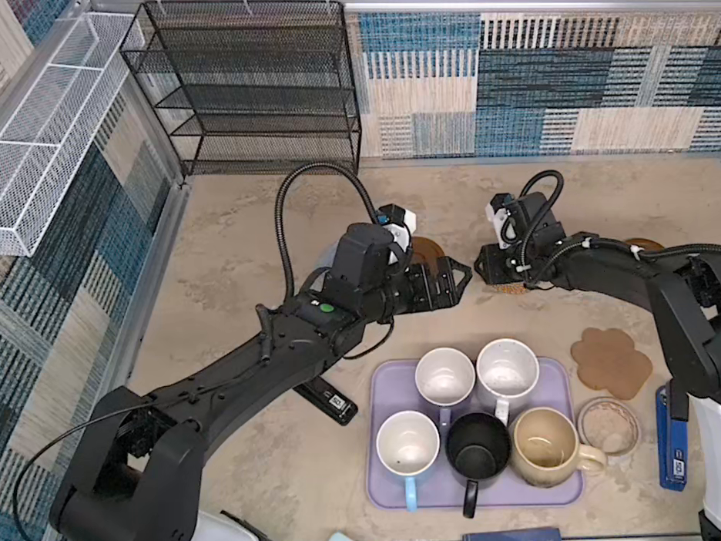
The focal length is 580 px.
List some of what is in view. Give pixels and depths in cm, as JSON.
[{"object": "brown flower-shaped coaster", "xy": [608, 360], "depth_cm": 93.4}, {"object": "white mug blue handle", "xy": [407, 442], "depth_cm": 84.9}, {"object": "white mug purple outside", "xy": [445, 378], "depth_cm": 90.0}, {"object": "white ceramic mug", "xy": [508, 371], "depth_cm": 91.1}, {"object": "beige ceramic mug", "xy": [546, 451], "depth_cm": 84.5}, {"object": "purple serving tray", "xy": [394, 385], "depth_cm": 91.3}]
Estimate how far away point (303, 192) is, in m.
1.186
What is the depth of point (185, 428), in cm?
45.1
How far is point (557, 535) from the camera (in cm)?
76.2
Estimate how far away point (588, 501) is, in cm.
81.9
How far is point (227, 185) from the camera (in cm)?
122.3
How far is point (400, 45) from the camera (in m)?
1.058
